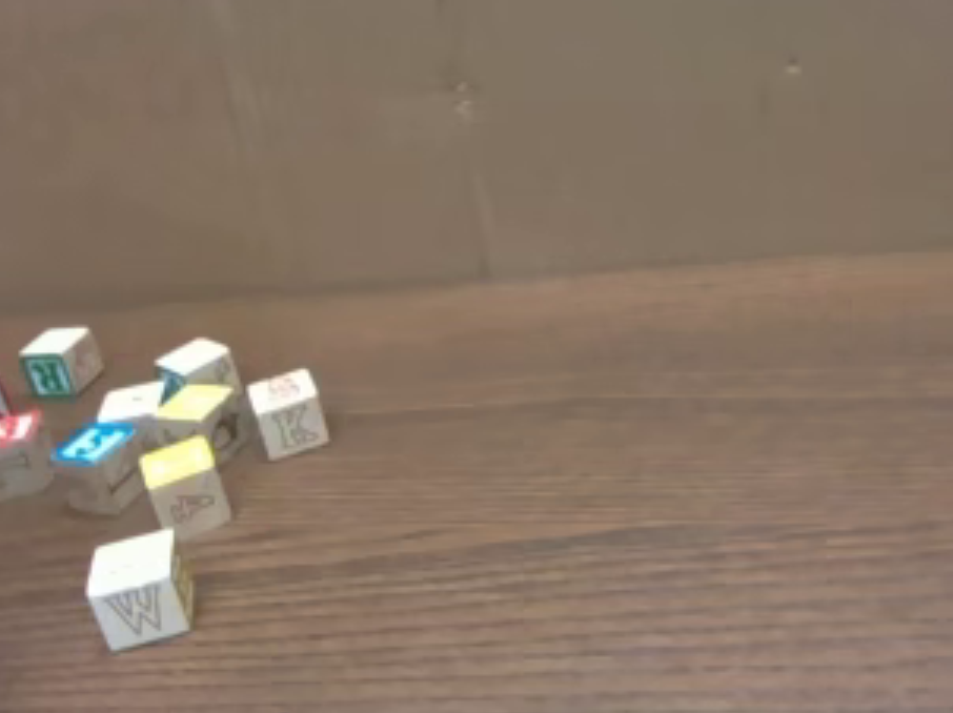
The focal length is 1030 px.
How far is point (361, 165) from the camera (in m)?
0.648
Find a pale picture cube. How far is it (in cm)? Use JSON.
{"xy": [64, 358], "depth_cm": 58.6}
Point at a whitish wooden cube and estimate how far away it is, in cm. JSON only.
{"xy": [140, 585], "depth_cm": 37.9}
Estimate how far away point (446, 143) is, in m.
0.630
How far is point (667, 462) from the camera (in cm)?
44.5
